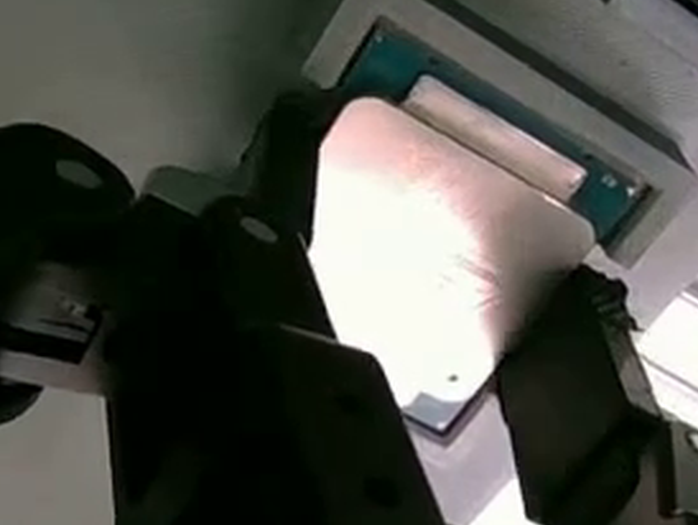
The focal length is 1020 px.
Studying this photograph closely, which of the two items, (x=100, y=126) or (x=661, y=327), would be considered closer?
(x=100, y=126)

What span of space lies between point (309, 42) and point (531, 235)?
0.04 m

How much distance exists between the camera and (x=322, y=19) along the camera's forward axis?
0.14m

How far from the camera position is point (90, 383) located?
104 mm

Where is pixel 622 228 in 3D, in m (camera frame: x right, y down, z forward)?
(0.040, -0.005, 0.149)

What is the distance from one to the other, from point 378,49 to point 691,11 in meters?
0.04

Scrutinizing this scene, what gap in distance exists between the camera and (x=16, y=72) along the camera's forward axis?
0.502 ft

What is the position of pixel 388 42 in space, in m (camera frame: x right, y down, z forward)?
(0.005, -0.030, 0.138)

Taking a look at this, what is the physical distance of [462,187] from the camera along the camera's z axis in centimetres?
14.1

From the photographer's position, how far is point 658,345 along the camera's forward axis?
0.597 ft

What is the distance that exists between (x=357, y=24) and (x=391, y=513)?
0.256 feet

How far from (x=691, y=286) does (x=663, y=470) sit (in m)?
0.07

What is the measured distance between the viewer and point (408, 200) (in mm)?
141

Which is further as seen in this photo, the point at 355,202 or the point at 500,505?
the point at 500,505

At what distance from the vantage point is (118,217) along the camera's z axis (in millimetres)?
106

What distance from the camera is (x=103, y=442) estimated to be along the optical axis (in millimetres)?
188

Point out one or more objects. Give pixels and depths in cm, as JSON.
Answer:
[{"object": "cpu", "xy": [439, 222], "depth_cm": 14.3}]
